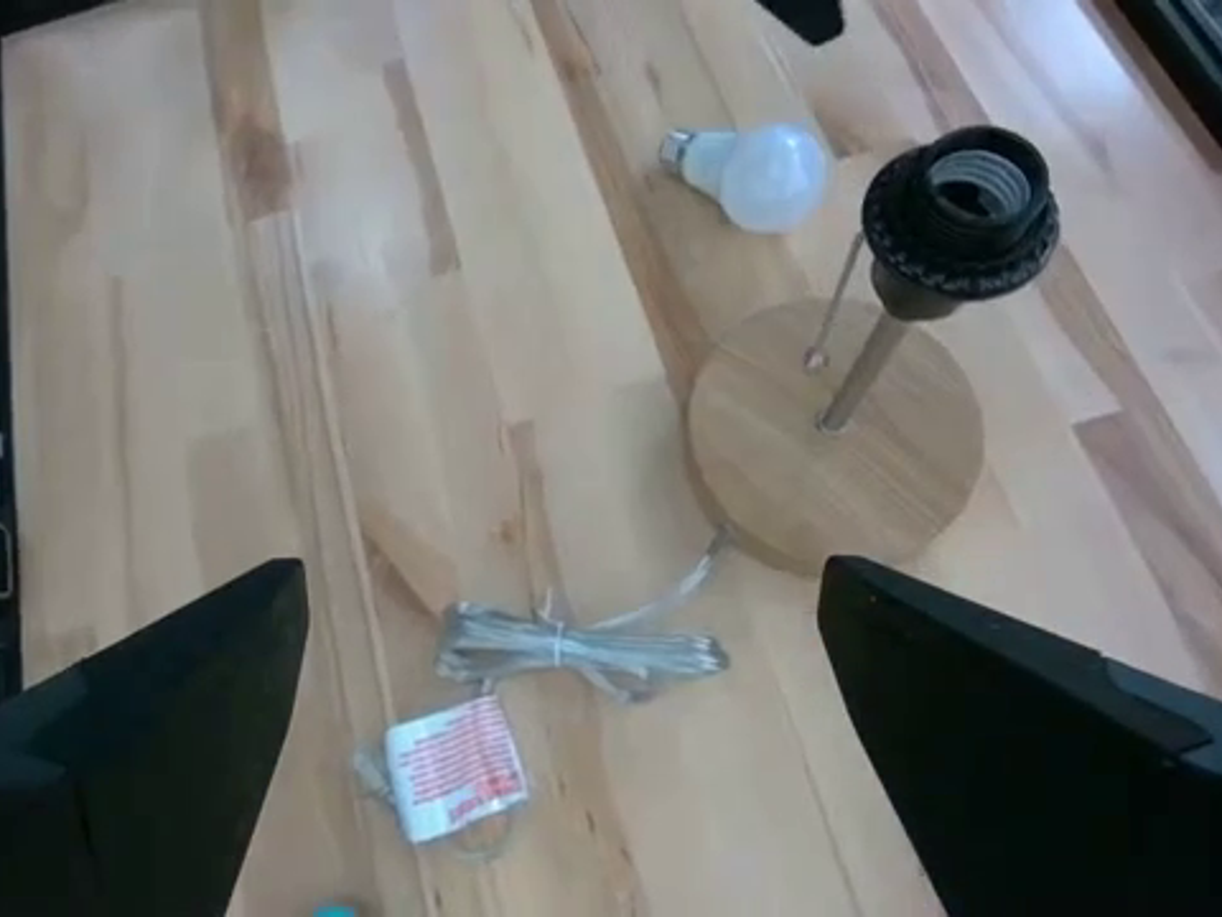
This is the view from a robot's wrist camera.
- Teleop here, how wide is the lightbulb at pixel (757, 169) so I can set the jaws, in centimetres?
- I'd estimate 5.0 centimetres.
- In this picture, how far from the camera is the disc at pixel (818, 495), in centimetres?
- The disc at pixel (818, 495) sits about 39.7 centimetres away.
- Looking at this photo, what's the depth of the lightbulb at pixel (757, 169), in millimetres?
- About 453 millimetres.
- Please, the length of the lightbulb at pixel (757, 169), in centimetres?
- 7.9 centimetres or so.
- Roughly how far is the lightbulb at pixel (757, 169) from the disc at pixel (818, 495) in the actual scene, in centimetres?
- Approximately 18.3 centimetres.
